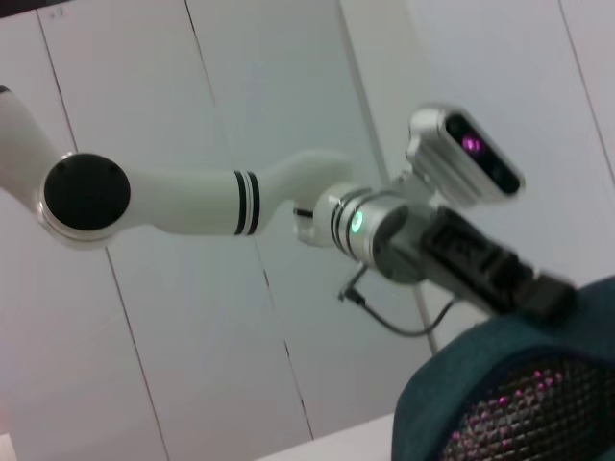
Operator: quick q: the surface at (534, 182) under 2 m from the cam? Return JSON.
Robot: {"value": true}
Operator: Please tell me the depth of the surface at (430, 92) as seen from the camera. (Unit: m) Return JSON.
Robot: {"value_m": 1.1}
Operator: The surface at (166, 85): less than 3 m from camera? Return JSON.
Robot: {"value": true}
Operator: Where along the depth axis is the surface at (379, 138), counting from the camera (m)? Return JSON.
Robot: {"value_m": 1.4}
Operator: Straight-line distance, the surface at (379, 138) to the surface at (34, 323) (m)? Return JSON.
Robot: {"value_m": 0.9}
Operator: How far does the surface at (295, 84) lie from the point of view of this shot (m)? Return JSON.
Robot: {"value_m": 1.5}
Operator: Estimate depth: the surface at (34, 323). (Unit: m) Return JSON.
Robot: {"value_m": 1.4}
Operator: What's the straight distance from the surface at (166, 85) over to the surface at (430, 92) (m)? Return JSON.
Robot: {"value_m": 0.7}
